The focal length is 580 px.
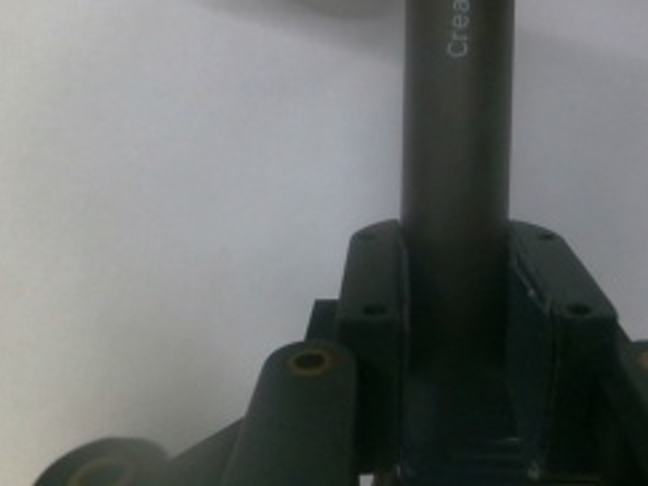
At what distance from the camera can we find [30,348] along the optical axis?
0.615ft

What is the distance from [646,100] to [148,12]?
150 mm

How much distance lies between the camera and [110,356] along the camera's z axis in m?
0.178

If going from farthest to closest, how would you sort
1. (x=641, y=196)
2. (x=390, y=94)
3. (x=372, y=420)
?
(x=390, y=94), (x=641, y=196), (x=372, y=420)

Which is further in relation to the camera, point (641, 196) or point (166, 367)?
point (166, 367)

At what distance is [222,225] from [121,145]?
0.144 feet

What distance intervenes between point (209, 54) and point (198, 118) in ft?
0.066

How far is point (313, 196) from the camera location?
0.531 feet

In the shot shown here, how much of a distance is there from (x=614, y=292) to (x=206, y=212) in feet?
0.371

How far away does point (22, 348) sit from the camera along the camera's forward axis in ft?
0.619

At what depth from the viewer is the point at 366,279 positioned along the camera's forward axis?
8.3 cm

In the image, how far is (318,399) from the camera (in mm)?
64

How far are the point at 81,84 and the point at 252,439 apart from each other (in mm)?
167

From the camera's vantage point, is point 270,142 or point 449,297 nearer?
point 449,297

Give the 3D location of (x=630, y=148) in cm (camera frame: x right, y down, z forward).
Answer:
(7.6, -2.4, 13.5)

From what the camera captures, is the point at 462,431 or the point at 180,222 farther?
the point at 180,222

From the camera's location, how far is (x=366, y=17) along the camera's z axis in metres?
0.163

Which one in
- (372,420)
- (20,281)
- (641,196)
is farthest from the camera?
(20,281)

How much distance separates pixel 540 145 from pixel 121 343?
13.0cm

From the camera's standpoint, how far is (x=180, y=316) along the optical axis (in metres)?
0.172

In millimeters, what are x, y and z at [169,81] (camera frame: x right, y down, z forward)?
(-46, -49, 182)

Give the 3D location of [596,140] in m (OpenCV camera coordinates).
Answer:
(0.068, -0.026, 0.138)

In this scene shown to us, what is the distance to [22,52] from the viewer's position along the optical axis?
0.203 meters
